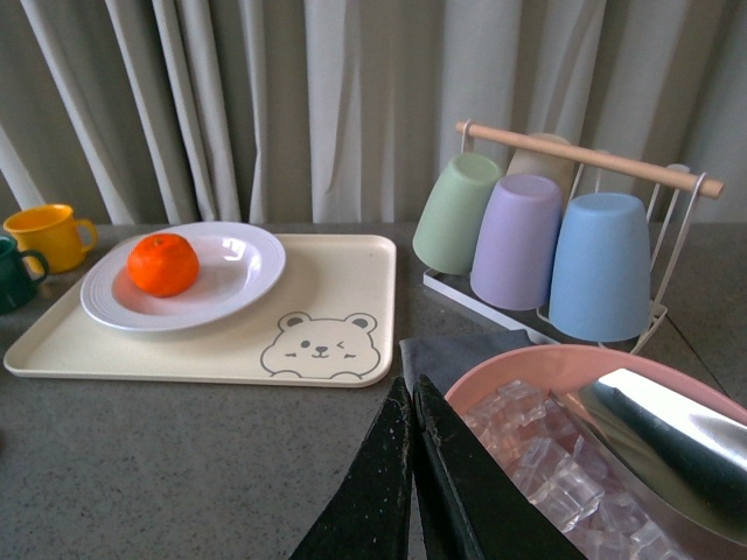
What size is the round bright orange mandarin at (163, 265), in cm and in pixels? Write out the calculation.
Actual size ≈ 7.1 cm
Opposite edges: (163, 233), (163, 296)
Size in the image = 296 - 233 = 63 px
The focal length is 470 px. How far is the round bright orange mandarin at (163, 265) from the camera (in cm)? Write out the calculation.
Distance from the camera = focal length * actual size / size in the image = 470 * 7.1 / 63 = 53.0 cm
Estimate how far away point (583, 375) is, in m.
0.31
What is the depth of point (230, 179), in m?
0.66
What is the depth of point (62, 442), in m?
0.37
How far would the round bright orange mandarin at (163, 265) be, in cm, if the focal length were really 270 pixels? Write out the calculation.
Distance from the camera = focal length * actual size / size in the image = 270 * 7.1 / 63 = 30.4 cm
